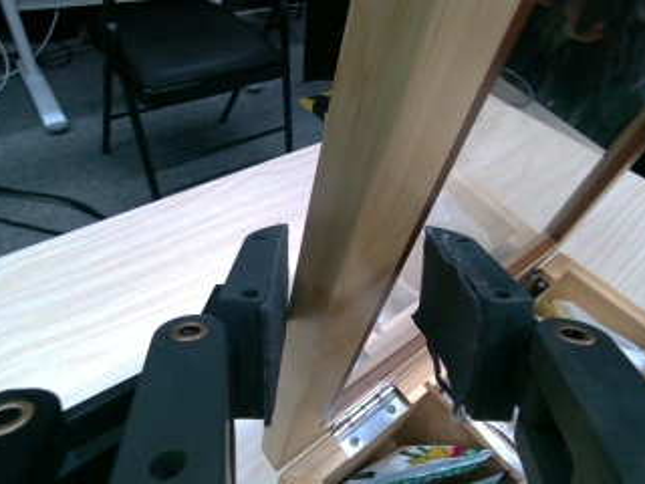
<question>What's the depth to the point at 202,156?</question>
<answer>144 cm.</answer>
<question>What's the 3D distance the point at 202,156 to the point at 327,351?</question>
<answer>It comes to 142 cm.</answer>
<question>What's the range from the camera to the point at 279,117?</question>
<answer>Depth: 167 cm.</answer>
<question>Which of the point at 222,255 and the point at 57,303 is at the front, depth-wise?</question>
<answer>the point at 57,303</answer>
<question>The point at 579,303 is how far from the camera?</question>
<answer>Roughly 28 cm.</answer>
<question>What's the depth to the point at 325,71?</question>
<answer>150 cm, roughly.</answer>
<question>Estimate how far from the lens the point at 327,351 is.</question>
<answer>About 11 cm.</answer>
